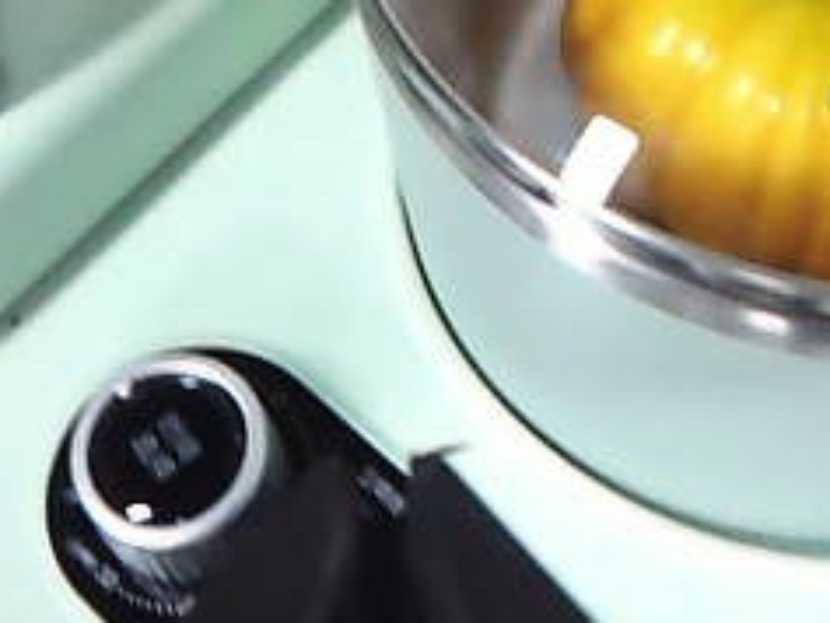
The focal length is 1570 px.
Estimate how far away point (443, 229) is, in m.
0.24
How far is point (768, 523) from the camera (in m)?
0.25
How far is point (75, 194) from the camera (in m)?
0.29
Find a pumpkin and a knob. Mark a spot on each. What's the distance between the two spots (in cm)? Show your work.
Pumpkin: at (824, 36), depth ≈ 24.7 cm
Knob: at (173, 453), depth ≈ 25.5 cm
Difference across the image ≈ 12.3 cm
Depth difference = 25.5 - 24.7 = 0.8 cm
Straight-line distance = sqrt(difference across the image^2 + depth difference^2) = sqrt(12.3^2 + 0.8^2) = 12.3 cm
